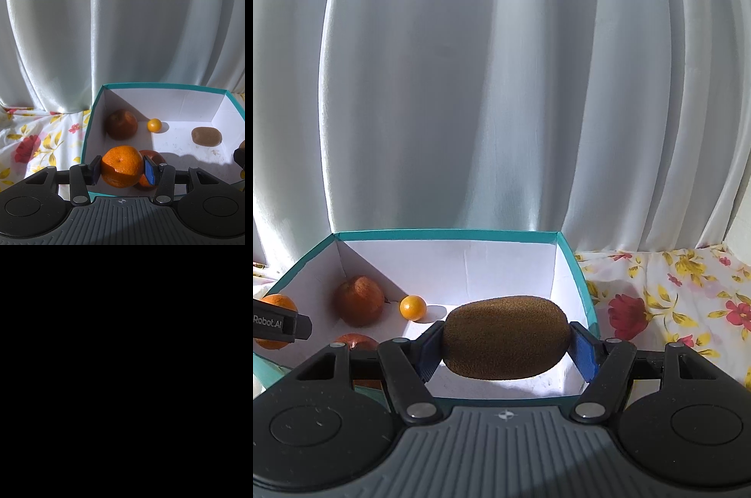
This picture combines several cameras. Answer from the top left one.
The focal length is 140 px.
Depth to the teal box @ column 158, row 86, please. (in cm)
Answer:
Depth: 26.9 centimeters.
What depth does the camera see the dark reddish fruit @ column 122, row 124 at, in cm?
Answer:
Roughly 27.8 centimeters from the viewpoint.
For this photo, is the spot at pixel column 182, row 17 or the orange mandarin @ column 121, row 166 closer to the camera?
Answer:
The orange mandarin @ column 121, row 166 is the nearer one.
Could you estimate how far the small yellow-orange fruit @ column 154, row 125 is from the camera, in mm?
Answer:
Its depth is about 302 millimeters.
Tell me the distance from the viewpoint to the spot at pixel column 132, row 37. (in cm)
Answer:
About 25.0 centimeters.
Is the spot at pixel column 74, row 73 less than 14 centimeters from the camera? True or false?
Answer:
False.
